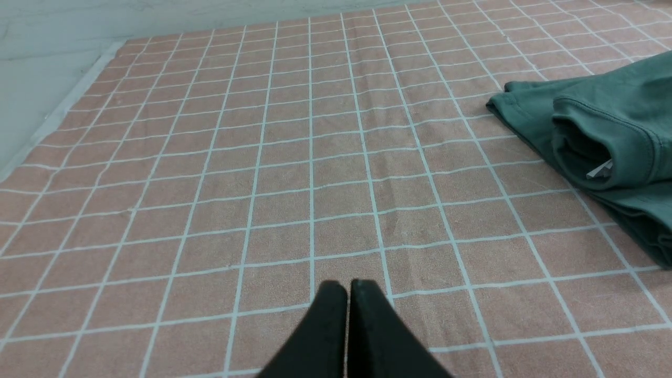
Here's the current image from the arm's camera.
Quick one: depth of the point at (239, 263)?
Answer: 12.8 inches
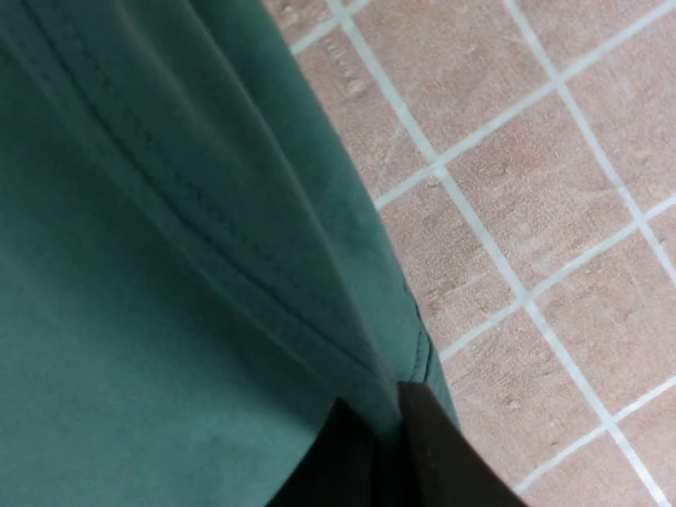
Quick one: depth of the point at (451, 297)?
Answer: 7.3 inches
